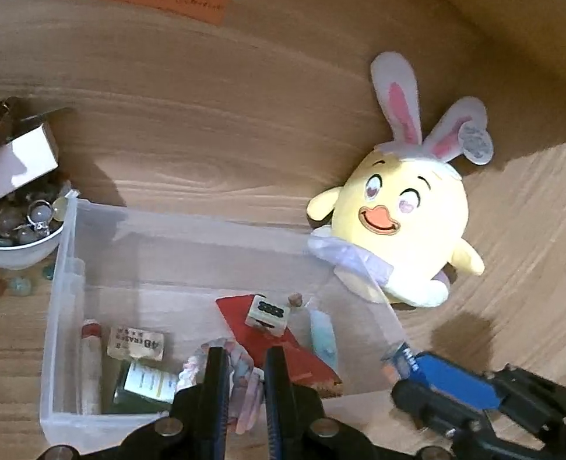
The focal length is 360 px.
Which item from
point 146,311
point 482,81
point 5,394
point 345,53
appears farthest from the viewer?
point 482,81

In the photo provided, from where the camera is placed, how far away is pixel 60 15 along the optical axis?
0.20 meters

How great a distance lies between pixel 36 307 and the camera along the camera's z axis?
224 millimetres

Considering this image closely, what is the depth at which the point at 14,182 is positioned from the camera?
197 mm

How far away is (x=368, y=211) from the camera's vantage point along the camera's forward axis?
1.219 feet

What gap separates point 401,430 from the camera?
11.10 inches

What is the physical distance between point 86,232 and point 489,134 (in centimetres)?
44.5

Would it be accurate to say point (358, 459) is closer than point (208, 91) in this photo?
Yes

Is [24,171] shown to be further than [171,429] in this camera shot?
Yes

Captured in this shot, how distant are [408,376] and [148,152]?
28.8 cm

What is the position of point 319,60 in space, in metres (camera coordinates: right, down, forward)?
(0.040, -0.171, 0.332)

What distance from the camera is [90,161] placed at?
0.965ft

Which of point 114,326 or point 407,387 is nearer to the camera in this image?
point 407,387

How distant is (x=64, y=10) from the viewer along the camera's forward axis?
0.20 meters

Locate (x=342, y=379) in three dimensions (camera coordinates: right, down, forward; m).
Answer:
(0.058, 0.138, 0.311)

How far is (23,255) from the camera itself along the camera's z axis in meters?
0.21

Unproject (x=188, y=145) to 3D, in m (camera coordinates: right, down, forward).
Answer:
(-0.090, -0.084, 0.335)

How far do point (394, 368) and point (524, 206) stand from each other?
0.29 m

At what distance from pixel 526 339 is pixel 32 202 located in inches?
19.83

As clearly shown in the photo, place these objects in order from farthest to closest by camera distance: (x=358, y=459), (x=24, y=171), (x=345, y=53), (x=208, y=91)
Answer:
(x=345, y=53) > (x=208, y=91) > (x=24, y=171) > (x=358, y=459)

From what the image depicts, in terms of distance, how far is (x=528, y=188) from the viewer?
0.34 meters

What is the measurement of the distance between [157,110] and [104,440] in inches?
10.50

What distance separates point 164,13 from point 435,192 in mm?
301
